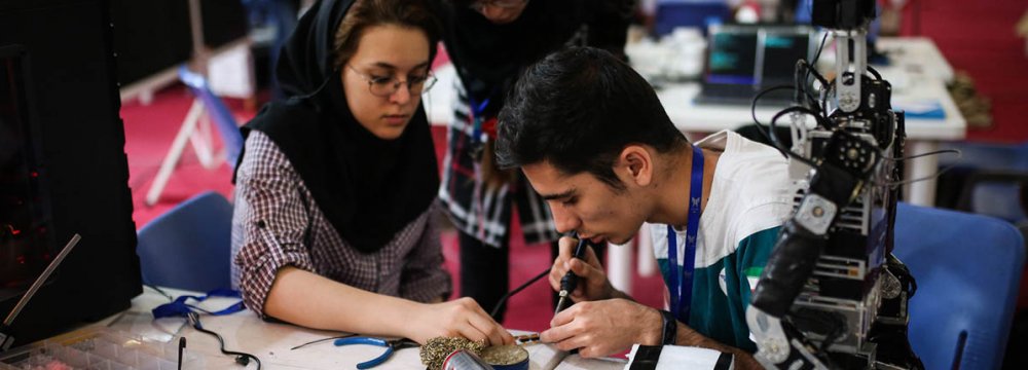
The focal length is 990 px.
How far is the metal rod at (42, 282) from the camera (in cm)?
156.4
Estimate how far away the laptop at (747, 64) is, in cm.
304.5
